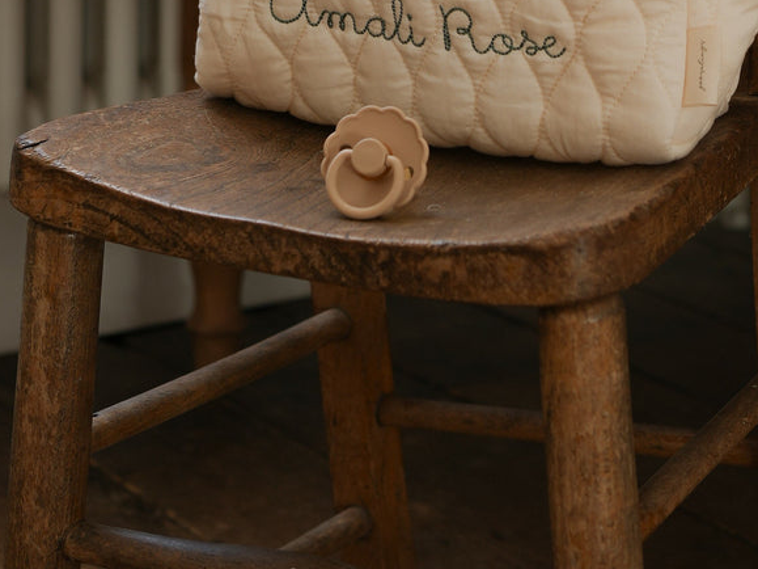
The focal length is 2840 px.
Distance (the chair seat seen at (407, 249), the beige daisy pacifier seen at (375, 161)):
0.044 m
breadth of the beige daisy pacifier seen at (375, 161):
0.042 m
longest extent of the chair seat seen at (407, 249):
0.288 m
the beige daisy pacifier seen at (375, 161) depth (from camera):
1.112 m
